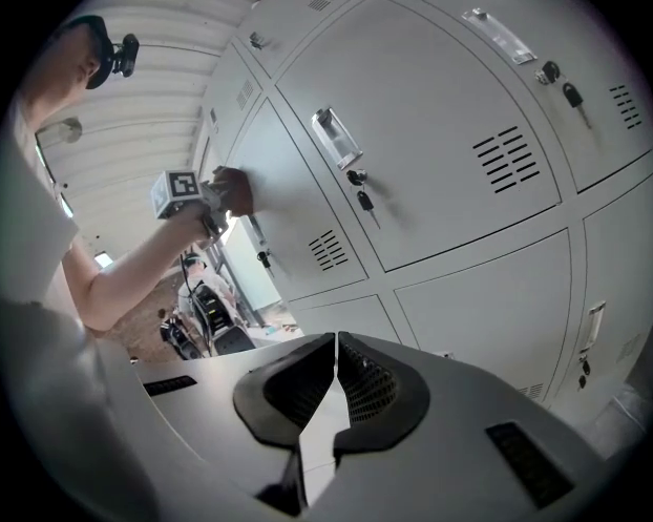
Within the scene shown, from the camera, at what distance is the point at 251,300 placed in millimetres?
2592

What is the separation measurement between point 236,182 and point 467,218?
451mm

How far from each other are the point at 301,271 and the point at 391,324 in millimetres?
204

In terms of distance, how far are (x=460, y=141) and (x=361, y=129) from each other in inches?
4.86

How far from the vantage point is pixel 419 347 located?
23.3 centimetres

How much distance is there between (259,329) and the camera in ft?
8.104

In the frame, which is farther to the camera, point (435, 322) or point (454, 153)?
point (435, 322)

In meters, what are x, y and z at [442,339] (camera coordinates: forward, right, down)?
(0.204, 0.183, 0.127)

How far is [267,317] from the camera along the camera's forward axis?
7.996 ft

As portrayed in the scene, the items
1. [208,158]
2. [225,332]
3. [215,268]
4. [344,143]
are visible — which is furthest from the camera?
[215,268]

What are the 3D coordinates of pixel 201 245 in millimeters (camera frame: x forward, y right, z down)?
(289, -267, -32)

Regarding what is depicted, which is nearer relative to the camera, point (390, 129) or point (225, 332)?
point (390, 129)

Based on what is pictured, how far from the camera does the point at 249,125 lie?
0.279 meters

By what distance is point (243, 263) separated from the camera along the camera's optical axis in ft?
7.379

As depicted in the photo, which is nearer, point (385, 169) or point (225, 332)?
point (385, 169)

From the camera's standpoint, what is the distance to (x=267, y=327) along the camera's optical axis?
2.353m

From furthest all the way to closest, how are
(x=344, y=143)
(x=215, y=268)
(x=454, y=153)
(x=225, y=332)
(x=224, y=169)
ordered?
(x=215, y=268) → (x=225, y=332) → (x=224, y=169) → (x=344, y=143) → (x=454, y=153)

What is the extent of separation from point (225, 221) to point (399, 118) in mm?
365

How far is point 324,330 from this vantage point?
37.2 centimetres

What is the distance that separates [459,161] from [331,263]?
0.238 metres

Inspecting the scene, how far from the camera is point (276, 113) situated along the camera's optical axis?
231 mm

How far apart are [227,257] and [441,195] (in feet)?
10.223

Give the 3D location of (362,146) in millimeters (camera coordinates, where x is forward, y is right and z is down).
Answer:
(180, 47, -152)
